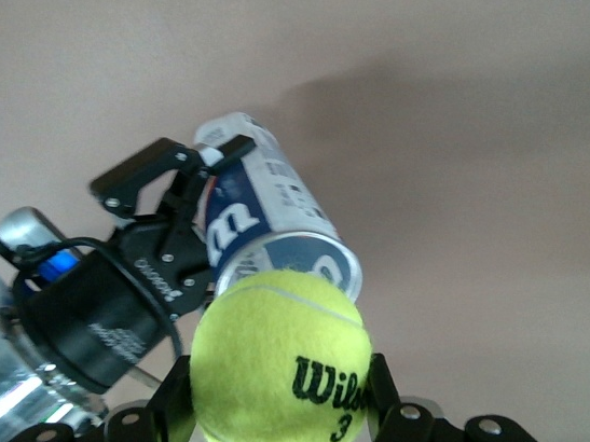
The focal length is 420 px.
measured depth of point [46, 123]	526 mm
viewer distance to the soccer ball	no soccer ball in view
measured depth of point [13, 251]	248 mm
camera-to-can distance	210 mm
